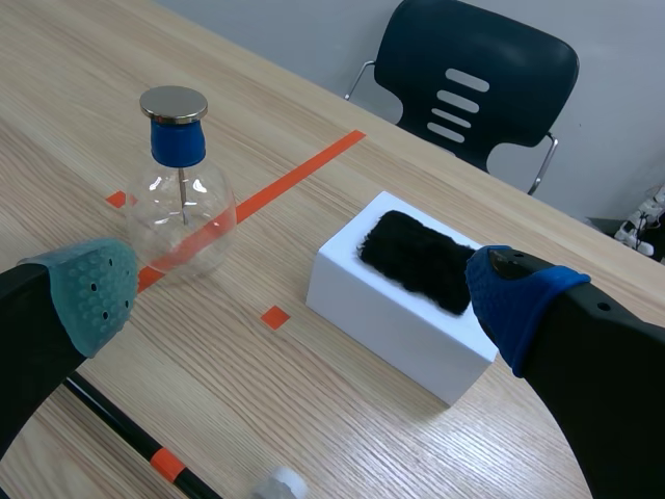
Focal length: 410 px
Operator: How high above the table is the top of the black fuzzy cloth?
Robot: 3.5 inches
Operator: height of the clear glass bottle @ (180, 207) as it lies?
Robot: 6.1 inches
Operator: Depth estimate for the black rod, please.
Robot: 10.0 inches
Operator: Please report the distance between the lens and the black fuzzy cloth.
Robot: 13.1 inches
